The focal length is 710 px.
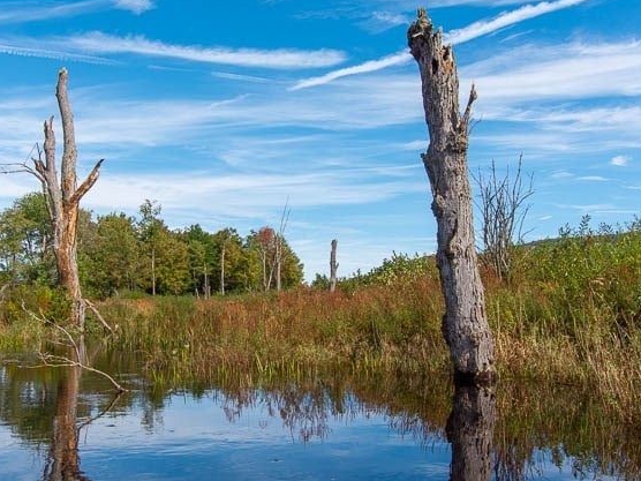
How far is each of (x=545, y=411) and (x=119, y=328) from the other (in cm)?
1310

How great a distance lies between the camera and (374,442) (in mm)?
7318

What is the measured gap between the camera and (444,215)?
10.4 meters

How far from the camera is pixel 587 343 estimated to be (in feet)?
32.2

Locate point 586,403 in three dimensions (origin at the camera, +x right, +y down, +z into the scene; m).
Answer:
(3.20, 1.97, 8.89)

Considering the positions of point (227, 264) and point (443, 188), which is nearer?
point (443, 188)

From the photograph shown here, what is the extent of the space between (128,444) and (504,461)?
361 cm

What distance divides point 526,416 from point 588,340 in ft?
7.28

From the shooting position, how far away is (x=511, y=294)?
1251 cm

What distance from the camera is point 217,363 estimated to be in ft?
41.4

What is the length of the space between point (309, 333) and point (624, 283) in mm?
5645

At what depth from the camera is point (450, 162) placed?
10.4 metres

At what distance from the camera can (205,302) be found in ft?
60.4

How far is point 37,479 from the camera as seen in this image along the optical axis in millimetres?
5759

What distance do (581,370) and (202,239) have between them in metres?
67.4

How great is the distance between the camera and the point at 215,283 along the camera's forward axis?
72.7m

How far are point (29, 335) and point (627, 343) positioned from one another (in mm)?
13704

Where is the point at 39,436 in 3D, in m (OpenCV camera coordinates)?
(-2.94, 2.06, 7.27)

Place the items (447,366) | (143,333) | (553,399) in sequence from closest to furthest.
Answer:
(553,399) → (447,366) → (143,333)

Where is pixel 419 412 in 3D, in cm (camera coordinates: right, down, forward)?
(118, 208, 873)

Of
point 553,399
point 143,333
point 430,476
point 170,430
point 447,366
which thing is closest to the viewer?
point 430,476

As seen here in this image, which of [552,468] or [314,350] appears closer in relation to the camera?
[552,468]

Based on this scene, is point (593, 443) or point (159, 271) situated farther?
point (159, 271)
